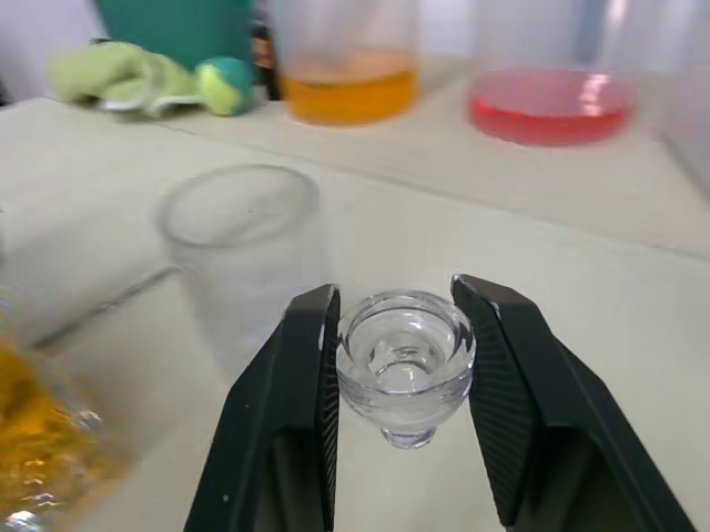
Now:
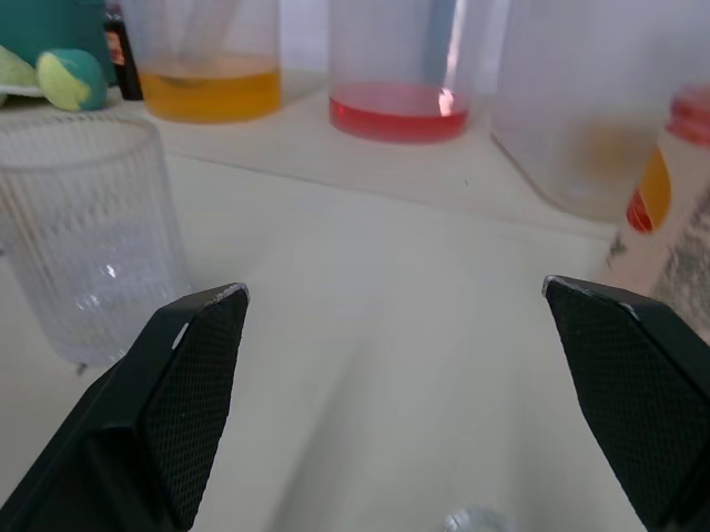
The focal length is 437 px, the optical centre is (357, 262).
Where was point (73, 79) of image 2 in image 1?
[228, 87]
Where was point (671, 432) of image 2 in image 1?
on the gripper
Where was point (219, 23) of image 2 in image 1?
[359, 25]
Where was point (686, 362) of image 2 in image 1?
on the gripper
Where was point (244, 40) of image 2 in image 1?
[383, 39]
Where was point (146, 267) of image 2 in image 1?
hidden
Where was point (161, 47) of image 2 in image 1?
[304, 52]
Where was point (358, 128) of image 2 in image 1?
[500, 128]
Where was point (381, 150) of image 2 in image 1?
[525, 155]
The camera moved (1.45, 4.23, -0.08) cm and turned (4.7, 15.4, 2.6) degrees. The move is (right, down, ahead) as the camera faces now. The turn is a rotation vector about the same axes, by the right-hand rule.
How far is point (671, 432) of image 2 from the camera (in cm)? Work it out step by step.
Match in image 1: it moves with the camera, so can't triangulate
Depth ≈ 6.2 cm
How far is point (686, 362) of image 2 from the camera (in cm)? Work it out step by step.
Match in image 1: it moves with the camera, so can't triangulate
Depth ≈ 6.2 cm
